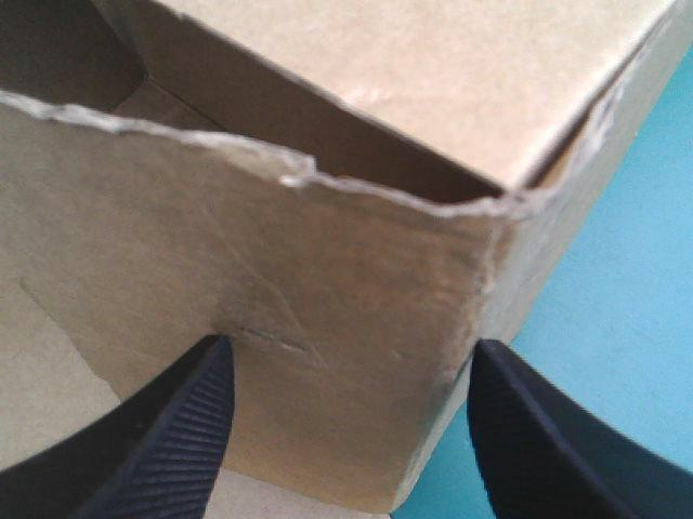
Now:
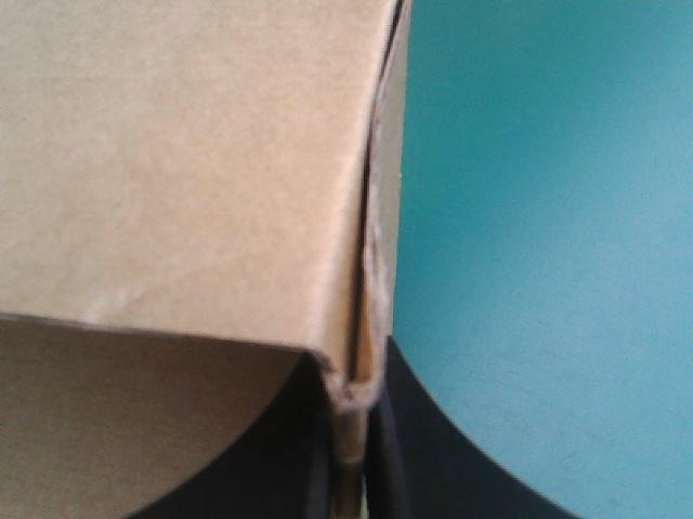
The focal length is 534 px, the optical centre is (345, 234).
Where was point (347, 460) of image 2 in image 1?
moved
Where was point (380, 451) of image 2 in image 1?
on the gripper
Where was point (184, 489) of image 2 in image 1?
on the gripper
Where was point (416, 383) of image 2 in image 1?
on the gripper
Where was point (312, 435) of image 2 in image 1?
on the gripper
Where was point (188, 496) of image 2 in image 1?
on the gripper
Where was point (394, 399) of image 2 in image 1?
on the gripper
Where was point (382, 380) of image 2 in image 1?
on the gripper
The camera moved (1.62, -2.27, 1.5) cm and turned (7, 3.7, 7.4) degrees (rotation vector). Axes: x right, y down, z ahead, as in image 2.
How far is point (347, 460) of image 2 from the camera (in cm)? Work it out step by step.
In image 1: it moved, so can't triangulate
Depth by eye: about 9.4 cm
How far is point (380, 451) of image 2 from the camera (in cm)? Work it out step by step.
In image 1: it moves with the camera, so can't triangulate
Depth by eye: about 7.8 cm
